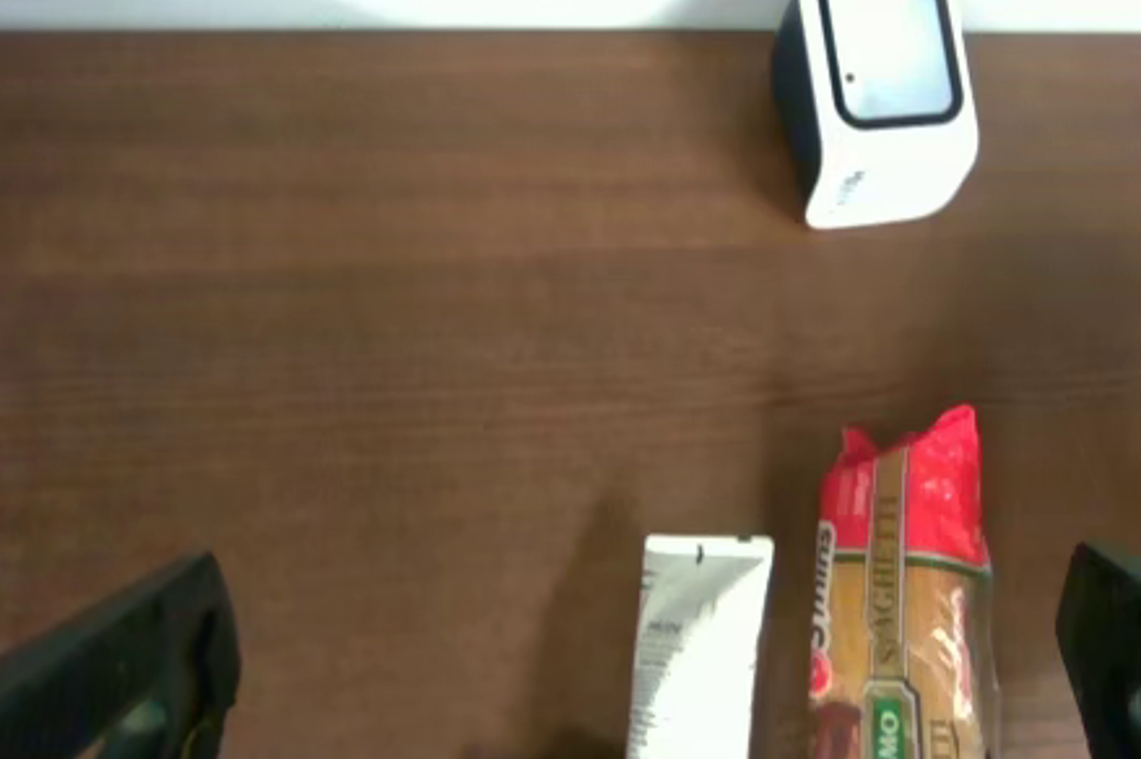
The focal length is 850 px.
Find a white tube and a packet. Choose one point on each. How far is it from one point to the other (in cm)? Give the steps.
White tube: pixel (705, 570), depth ≈ 34.6 cm
Packet: pixel (900, 612), depth ≈ 34.7 cm
Gap across the image ≈ 8.3 cm
Depth gap = 34.7 - 34.6 = 0.1 cm
Total distance = √(gap across the image² + depth gap²) = √(8.3² + 0.1²) = 8.3 cm
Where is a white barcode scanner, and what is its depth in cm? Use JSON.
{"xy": [871, 89], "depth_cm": 44.2}
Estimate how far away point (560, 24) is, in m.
0.515
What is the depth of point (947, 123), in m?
0.445
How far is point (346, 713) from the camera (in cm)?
34.8
